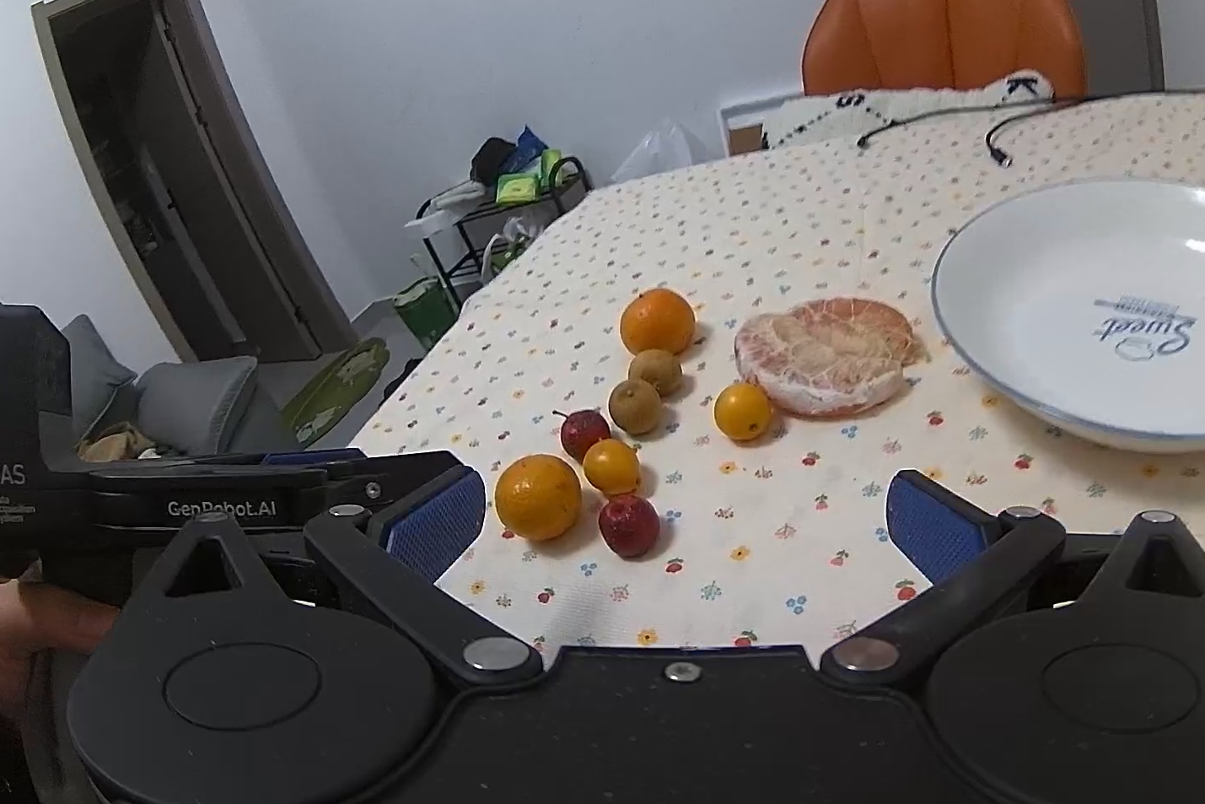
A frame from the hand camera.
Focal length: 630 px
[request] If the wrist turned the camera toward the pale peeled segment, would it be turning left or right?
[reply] right
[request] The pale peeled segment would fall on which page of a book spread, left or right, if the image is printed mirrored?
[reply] left
